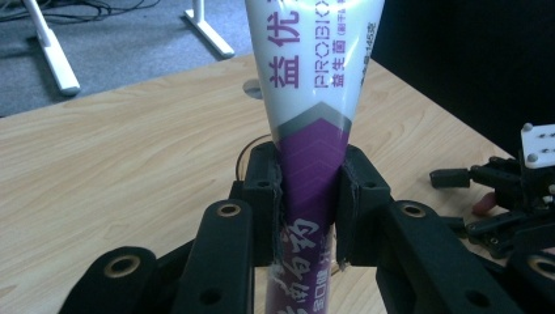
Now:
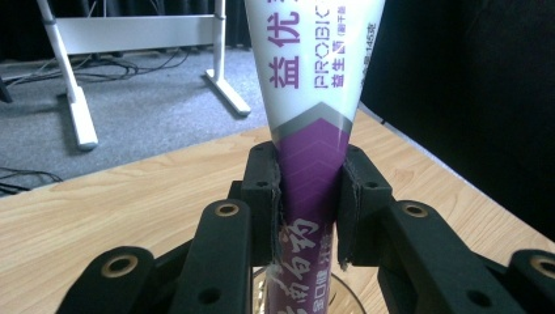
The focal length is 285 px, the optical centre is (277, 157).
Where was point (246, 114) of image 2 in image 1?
[230, 56]
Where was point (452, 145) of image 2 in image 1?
[430, 83]
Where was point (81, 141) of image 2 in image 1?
[63, 87]
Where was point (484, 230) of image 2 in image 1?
[443, 138]
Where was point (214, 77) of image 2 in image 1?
[194, 18]
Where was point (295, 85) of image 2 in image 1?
moved
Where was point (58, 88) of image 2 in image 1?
[26, 30]
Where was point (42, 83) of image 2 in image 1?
[7, 24]
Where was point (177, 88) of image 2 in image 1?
[156, 30]
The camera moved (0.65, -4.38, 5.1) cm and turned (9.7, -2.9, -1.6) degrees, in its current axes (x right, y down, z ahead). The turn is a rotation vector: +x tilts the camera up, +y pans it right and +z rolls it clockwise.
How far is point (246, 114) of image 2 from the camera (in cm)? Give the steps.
Match in image 1: (230, 56)
Lens distortion: small
Without the rotation = (230, 56) rotated by (-9.7, 2.9, 1.6) degrees = (248, 107)
Disparity in y = 107 - 114 = -7 px, too small to triangulate
Depth: about 154.7 cm
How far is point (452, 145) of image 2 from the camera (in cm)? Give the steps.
Match in image 1: (430, 83)
Lens distortion: small
Without the rotation = (430, 83) rotated by (-9.7, 2.9, 1.6) degrees = (446, 136)
Disparity in y = 136 - 145 = -9 px, too small to triangulate
Depth: about 115.4 cm
